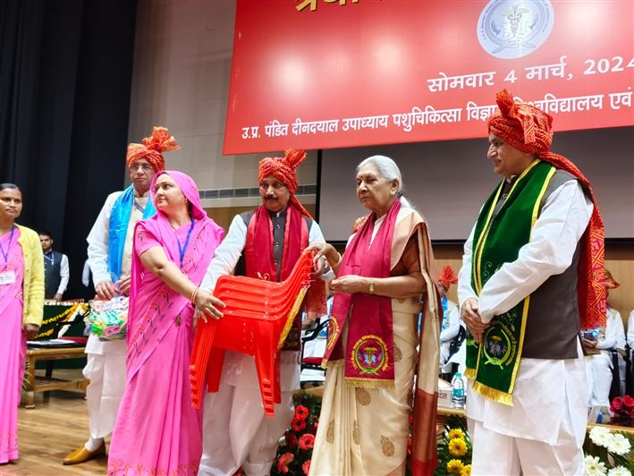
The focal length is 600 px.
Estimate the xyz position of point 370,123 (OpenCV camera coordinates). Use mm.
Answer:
(519, -1103, 5801)

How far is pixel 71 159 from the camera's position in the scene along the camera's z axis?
27.6 ft

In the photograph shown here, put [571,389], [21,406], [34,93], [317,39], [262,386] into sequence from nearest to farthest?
1. [571,389]
2. [262,386]
3. [21,406]
4. [317,39]
5. [34,93]

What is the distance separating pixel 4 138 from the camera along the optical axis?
300 inches

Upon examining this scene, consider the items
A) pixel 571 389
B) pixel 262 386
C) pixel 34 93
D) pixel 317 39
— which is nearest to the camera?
pixel 571 389

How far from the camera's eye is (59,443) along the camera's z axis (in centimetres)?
366

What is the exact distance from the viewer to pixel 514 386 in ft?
6.11

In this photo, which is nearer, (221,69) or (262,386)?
(262,386)

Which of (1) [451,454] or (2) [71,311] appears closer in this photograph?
(1) [451,454]

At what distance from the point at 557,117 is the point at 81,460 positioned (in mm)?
4286

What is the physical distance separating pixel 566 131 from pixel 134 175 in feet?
14.2

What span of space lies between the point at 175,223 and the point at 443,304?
3818mm

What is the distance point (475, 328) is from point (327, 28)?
489 cm

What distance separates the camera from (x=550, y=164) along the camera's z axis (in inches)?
79.1

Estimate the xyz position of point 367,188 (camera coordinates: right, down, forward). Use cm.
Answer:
(21, -20, 246)

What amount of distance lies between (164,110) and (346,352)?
716 centimetres

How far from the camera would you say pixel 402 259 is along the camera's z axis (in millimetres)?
2412

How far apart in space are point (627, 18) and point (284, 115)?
324cm

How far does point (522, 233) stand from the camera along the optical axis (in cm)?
196

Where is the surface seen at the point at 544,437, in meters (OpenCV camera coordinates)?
(0.68, 0.60, 1.79)

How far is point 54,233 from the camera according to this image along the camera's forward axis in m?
8.01

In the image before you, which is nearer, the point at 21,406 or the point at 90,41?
the point at 21,406

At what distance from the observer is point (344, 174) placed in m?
7.12
